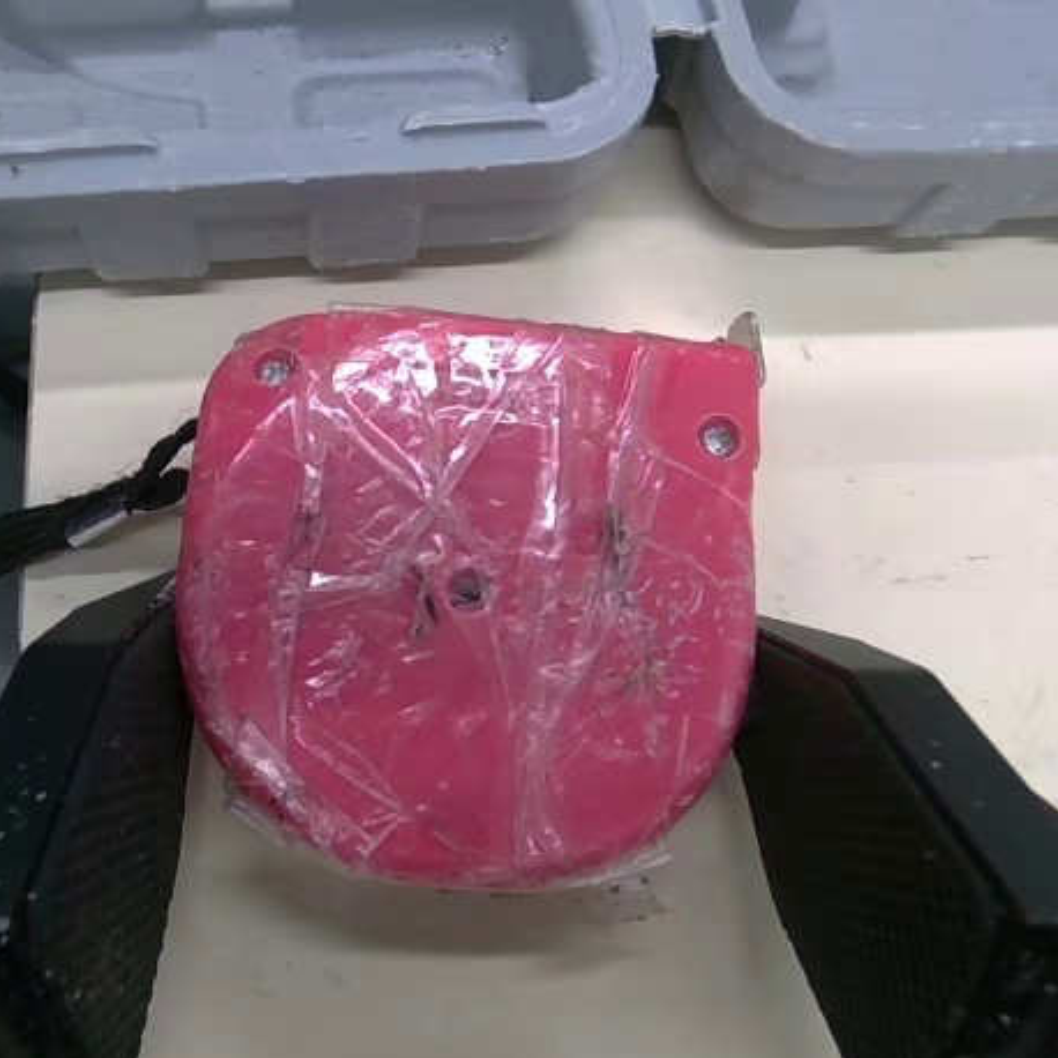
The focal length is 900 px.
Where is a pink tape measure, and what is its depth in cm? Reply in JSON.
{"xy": [467, 627], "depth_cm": 8.3}
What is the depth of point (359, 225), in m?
0.101
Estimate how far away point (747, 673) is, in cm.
8.6
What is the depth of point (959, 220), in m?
0.113
